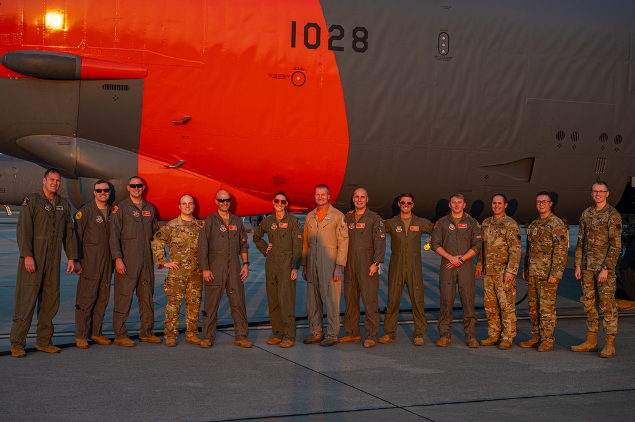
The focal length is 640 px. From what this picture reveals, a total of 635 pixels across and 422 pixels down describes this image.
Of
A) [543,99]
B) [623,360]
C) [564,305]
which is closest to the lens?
[623,360]

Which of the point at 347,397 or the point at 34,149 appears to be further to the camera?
the point at 34,149

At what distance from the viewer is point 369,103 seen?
8484 millimetres

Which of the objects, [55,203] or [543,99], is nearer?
[55,203]

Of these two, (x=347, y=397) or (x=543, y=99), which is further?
(x=543, y=99)

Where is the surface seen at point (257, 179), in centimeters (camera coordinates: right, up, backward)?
(-80, 42, -852)

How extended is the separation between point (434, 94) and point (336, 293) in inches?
121

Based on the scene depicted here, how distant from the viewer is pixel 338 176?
8.68 m

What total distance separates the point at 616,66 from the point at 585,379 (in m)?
5.13

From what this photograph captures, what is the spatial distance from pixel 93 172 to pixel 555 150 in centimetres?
635

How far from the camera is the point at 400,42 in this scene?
856 centimetres

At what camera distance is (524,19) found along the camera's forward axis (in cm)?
901

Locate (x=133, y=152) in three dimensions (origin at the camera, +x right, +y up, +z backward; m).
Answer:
(-2.33, 0.74, -8.12)

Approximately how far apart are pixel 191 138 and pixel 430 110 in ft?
10.6

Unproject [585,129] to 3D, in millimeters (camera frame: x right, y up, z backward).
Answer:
(3881, 1185, -9266)

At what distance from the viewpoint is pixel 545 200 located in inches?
305

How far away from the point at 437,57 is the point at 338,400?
5109 millimetres

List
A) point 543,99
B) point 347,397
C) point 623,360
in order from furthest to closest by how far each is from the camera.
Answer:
point 543,99
point 623,360
point 347,397

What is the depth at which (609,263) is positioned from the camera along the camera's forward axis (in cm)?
748

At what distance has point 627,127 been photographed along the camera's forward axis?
9.45 meters

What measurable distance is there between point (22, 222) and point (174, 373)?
8.18 ft

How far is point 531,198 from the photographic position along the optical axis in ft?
31.2

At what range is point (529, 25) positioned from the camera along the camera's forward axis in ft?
29.6
